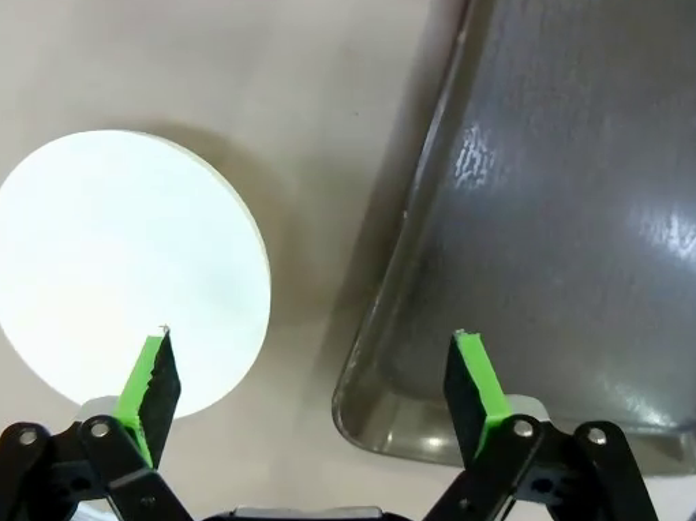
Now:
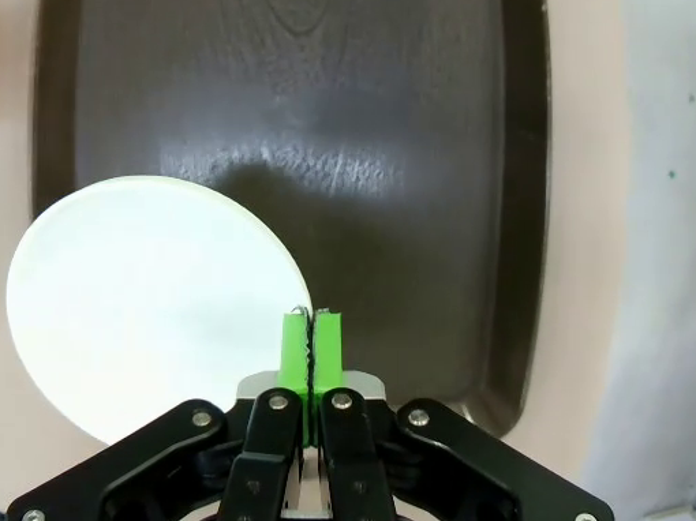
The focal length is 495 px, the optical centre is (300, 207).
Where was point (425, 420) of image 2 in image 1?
on the gripper
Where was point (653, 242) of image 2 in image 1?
hidden
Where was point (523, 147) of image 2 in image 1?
out of view
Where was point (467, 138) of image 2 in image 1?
out of view
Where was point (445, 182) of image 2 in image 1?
out of view
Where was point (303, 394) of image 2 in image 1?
on the gripper
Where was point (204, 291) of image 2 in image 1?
out of view
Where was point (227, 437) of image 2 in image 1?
on the gripper
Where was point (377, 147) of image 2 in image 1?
out of view
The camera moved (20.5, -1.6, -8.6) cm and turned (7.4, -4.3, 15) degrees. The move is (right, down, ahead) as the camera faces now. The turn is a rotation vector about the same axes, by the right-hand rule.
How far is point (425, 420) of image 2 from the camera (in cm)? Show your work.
In image 1: it moves with the camera, so can't triangulate
Depth ≈ 9.5 cm
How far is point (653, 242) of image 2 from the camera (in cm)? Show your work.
In image 1: hidden, so can't triangulate
Depth ≈ 113.5 cm
